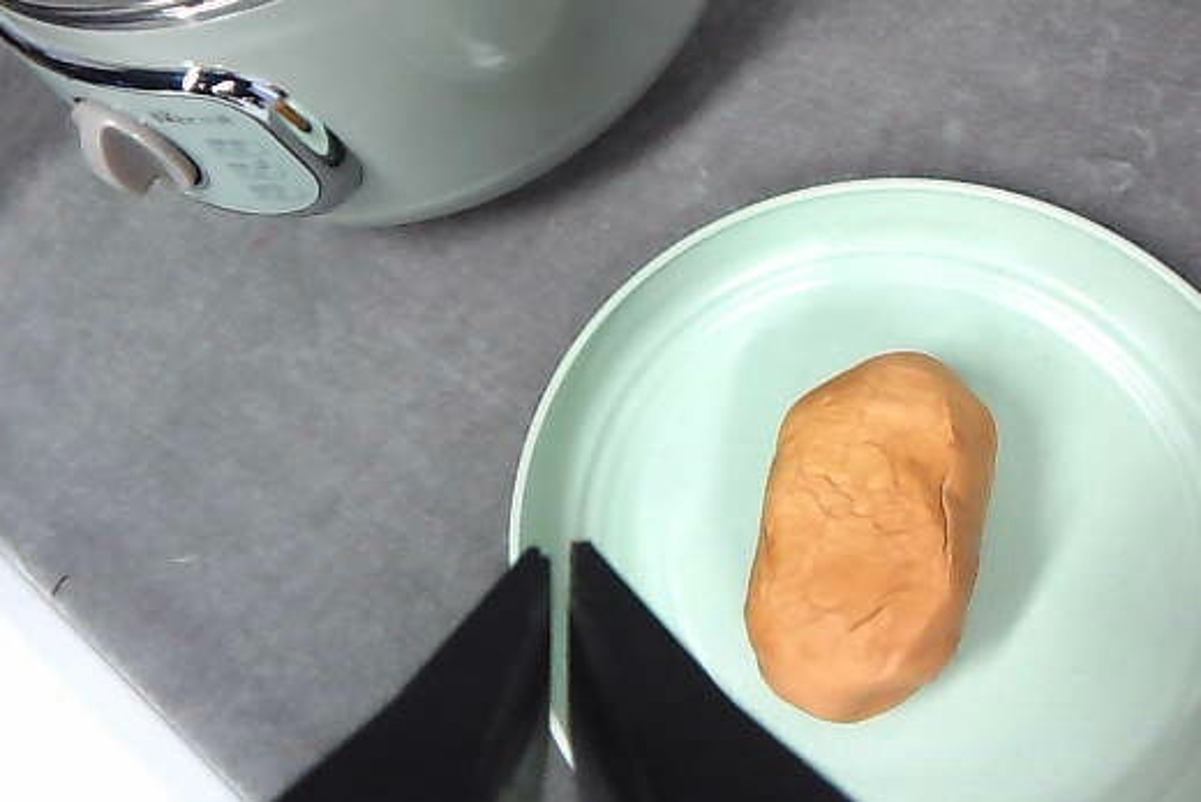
**Width of the potato @ <876, 532> please.**
about 2.0 inches

**Need to know how long the potato @ <876, 532> is before moving on.**
about 3.5 inches

**distance camera the potato @ <876, 532>**
about 9.2 inches

**How far from the green plate @ <1091, 310> is the potato @ <876, 532>?**
about 4.1 inches

